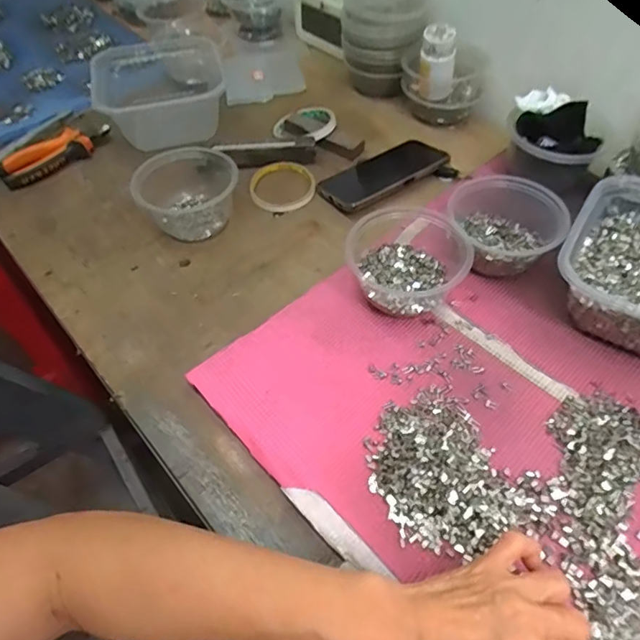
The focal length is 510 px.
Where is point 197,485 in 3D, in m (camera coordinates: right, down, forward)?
(-0.100, 0.135, 0.418)

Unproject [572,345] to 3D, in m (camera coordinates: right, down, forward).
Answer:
(0.235, 0.024, 0.473)

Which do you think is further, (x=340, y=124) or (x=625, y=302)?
(x=340, y=124)

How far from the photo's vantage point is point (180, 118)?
0.682 metres

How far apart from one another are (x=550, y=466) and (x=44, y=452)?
0.933 metres

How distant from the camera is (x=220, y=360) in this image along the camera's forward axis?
18.54 inches

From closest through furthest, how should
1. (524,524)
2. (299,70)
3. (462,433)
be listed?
(524,524), (462,433), (299,70)

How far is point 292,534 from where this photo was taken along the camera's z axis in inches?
15.37

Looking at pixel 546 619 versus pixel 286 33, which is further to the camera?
pixel 286 33

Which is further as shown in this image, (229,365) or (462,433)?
(229,365)

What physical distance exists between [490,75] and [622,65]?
0.527 feet

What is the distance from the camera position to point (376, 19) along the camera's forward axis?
0.658m

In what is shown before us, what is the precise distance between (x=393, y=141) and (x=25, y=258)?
47.1 centimetres

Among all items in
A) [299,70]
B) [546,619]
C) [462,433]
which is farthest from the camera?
[299,70]

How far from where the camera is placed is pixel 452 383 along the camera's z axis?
0.451m

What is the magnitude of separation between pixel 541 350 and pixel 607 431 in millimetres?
91

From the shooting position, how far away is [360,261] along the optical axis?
1.659ft

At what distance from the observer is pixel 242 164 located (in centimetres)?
63.6

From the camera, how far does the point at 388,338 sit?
48.1 centimetres

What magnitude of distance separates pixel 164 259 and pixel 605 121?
0.516m

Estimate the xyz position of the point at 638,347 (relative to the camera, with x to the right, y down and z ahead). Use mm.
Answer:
(279, 24, 443)

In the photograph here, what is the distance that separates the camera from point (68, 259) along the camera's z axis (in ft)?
1.892

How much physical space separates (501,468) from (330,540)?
0.475ft
